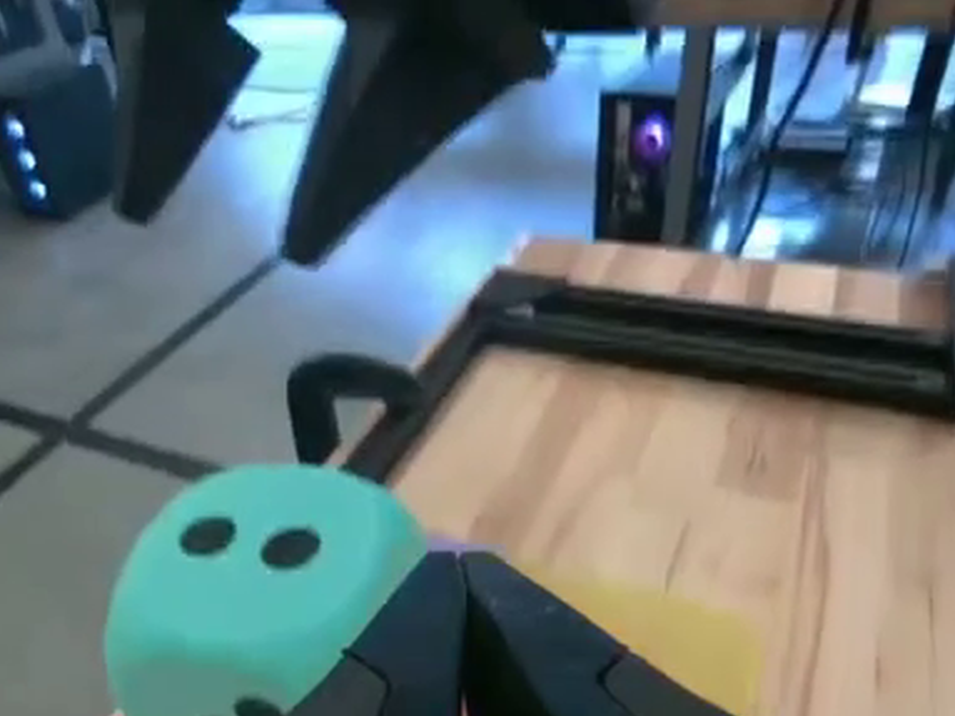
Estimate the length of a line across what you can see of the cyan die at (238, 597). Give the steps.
Actual size: about 9.5 cm
Opposite edges: (124, 712), (357, 479)
Size in the image = sqrt((357 - 124)^2 + (712 - 479)^2) = 330 px
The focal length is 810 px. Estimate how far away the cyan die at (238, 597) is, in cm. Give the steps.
Depth = focal length * actual size / size in the image = 810 * 9.5 / 330 = 23.3 cm
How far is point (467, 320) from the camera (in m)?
0.609
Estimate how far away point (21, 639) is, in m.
1.562
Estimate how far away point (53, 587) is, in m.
1.665
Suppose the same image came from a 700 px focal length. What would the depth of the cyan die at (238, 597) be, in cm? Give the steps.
Depth = focal length * actual size / size in the image = 700 * 9.5 / 330 = 20.2 cm
